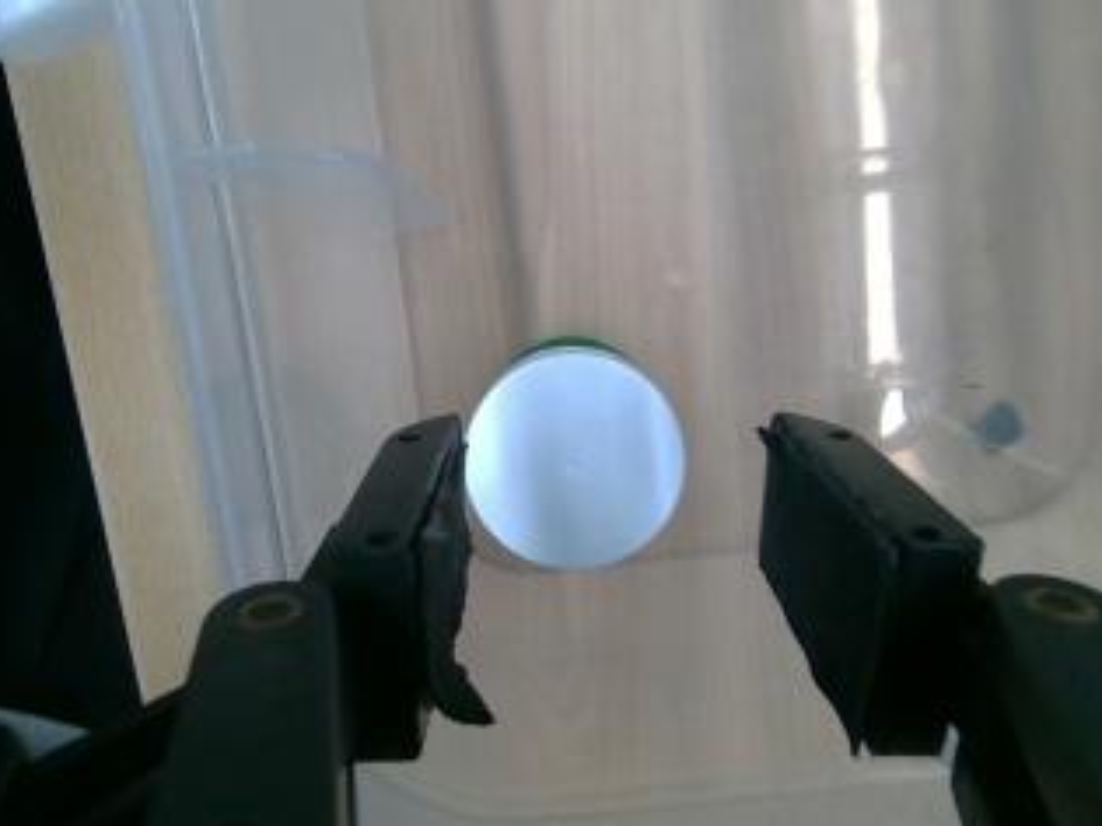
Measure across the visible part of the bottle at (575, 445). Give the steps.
Real size ≈ 4.1 cm
Endpoints: (575, 344), (575, 568)
Size in the image = 568 − 344 = 224 px
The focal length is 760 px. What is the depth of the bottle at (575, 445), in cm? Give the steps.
Depth = focal length × real size / size in the image = 760 × 4.1 / 224 = 13.9 cm
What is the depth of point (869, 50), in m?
0.179
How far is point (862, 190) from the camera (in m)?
0.185
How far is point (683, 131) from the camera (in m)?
0.183
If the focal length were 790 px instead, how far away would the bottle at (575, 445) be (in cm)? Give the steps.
Depth = focal length × real size / size in the image = 790 × 4.1 / 224 = 14.5 cm
